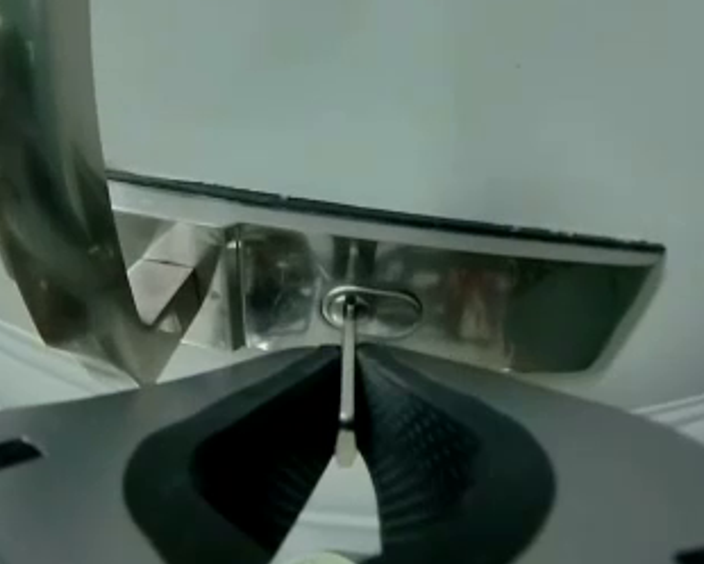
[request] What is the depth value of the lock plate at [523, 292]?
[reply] Approximately 0.129 m.
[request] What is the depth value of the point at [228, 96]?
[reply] Approximately 0.093 m.
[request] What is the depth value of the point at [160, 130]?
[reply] Approximately 0.100 m.
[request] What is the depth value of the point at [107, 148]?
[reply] Approximately 0.105 m.
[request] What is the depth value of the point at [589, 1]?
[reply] Approximately 0.069 m.
